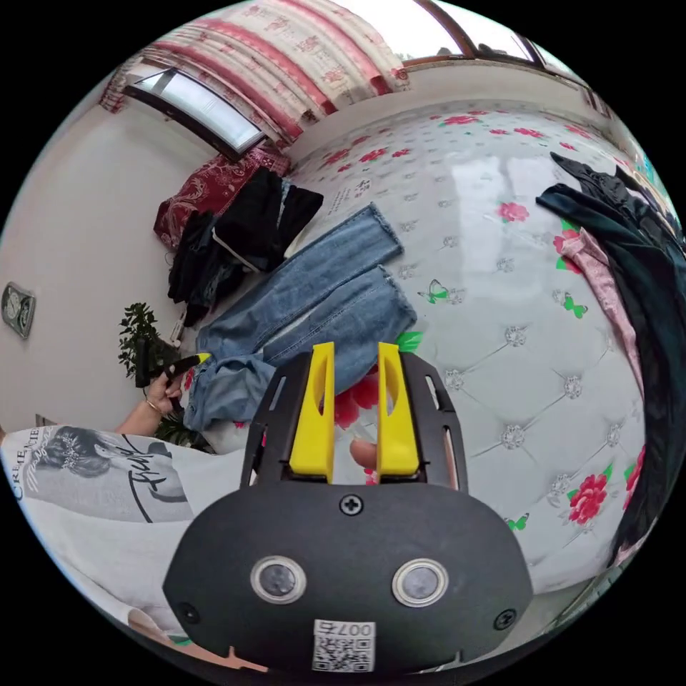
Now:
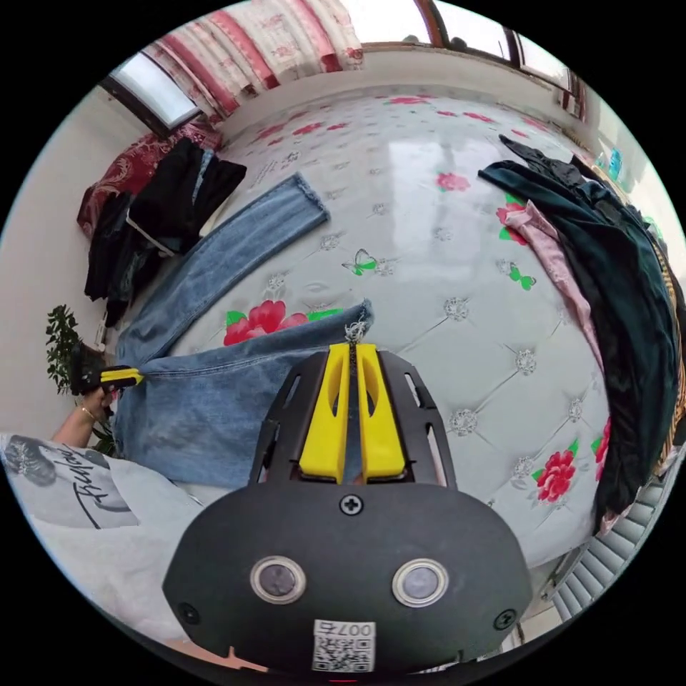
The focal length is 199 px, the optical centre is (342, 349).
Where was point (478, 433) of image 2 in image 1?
[524, 448]
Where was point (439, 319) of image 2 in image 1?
[500, 344]
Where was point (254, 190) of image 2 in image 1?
[331, 217]
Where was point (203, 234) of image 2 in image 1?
[287, 255]
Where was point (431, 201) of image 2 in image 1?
[495, 232]
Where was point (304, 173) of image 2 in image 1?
[377, 203]
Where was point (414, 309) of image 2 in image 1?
[478, 335]
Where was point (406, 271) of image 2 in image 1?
[473, 300]
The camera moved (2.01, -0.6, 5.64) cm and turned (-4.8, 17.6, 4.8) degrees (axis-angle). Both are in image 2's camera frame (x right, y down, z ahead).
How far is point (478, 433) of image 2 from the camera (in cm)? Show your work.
Same point in image 1: (524, 448)
Lens distortion: too large to triangulate
Depth ~ 20.1 cm
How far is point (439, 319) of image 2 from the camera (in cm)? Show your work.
Same point in image 1: (500, 344)
Lens distortion: too large to triangulate
Depth ~ 24.7 cm
